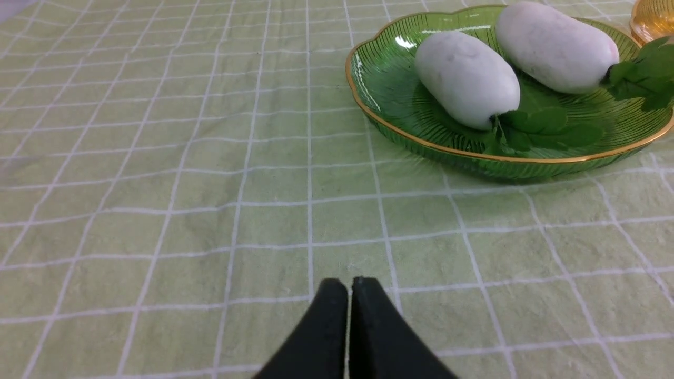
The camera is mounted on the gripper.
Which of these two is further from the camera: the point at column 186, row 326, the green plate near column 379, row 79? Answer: green plate near column 379, row 79
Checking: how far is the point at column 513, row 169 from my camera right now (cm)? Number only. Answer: 30
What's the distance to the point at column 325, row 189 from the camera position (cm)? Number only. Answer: 33
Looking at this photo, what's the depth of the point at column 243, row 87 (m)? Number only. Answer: 0.45
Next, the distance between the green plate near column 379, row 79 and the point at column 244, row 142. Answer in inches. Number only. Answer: 5
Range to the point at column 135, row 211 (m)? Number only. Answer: 0.32
